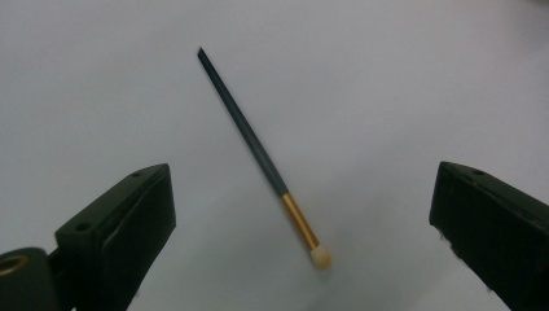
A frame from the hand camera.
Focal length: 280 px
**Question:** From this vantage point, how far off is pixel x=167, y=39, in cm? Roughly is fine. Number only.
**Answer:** 18

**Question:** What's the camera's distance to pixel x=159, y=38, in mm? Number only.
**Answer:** 180

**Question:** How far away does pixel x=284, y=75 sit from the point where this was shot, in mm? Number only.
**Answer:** 183

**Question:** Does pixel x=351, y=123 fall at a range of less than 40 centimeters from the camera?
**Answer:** yes

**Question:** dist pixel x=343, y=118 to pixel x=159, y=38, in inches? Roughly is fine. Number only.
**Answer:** 5

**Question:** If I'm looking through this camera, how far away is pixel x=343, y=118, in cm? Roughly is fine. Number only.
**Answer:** 18

